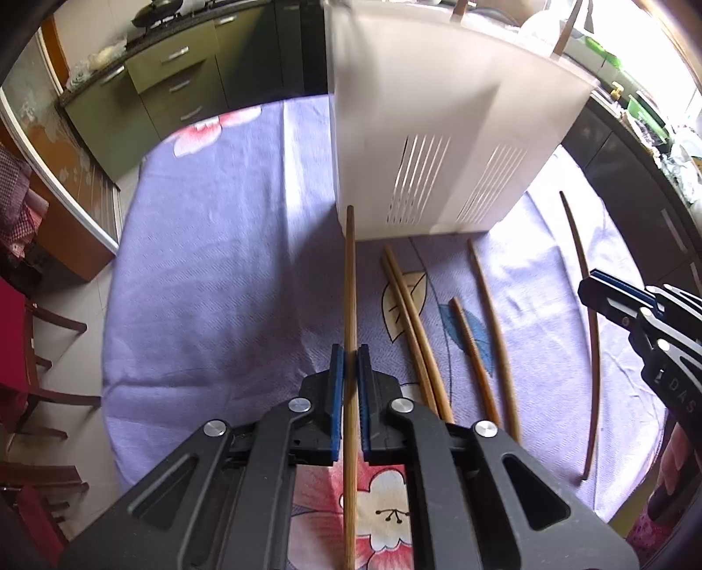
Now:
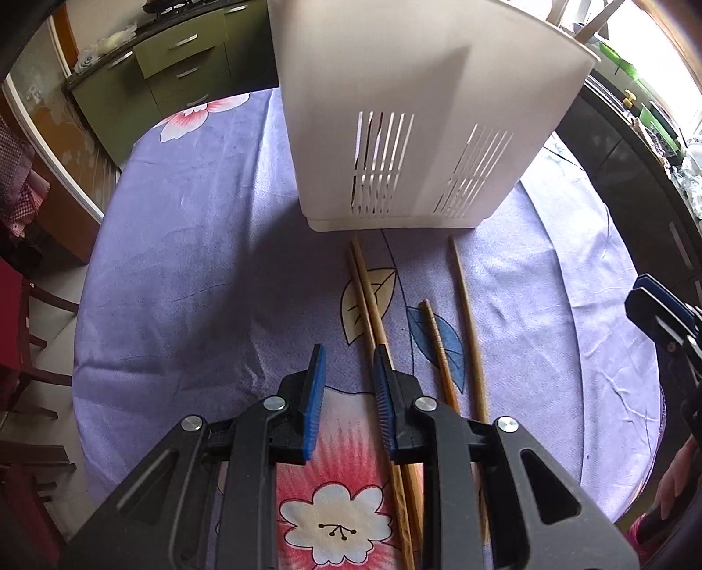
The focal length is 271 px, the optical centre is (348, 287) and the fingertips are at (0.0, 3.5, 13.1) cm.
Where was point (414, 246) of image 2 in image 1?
[439, 250]
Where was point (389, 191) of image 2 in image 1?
[421, 204]
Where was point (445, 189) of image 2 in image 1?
[468, 200]
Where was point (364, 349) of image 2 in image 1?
[406, 344]
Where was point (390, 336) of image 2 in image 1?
[428, 331]
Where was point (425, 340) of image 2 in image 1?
[457, 332]
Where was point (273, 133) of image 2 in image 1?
[294, 147]
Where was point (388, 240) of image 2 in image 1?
[416, 246]
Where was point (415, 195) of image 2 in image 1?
[442, 206]
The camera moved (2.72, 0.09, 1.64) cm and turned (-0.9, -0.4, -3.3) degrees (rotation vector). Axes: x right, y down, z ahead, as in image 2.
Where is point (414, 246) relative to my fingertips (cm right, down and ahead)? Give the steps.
Same point in image 1: (439, 250)
Lens distortion: too large to triangulate
Depth by eye ≈ 18.1 cm
Right of the camera ≈ 4.6 cm
Down from the camera ≈ -2.8 cm
From the fingertips = (right, down, depth) - fingertips = (4.6, -2.8, 18.1) - (0.0, 3.5, 13.1) = (4.6, -6.3, 5.0) cm
Would closing now pinch that exact spot? no
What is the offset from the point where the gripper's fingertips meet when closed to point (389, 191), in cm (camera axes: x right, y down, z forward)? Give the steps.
Same point in image 1: (421, 204)
Lens distortion: too large to triangulate
Depth by eye ≈ 14.3 cm
Right of the camera ≈ 2.3 cm
Down from the camera ≈ -5.3 cm
From the fingertips = (right, down, depth) - fingertips = (2.3, -5.3, 14.3) - (0.0, 3.5, 13.1) = (2.3, -8.8, 1.2) cm
Would closing now pinch that exact spot? no
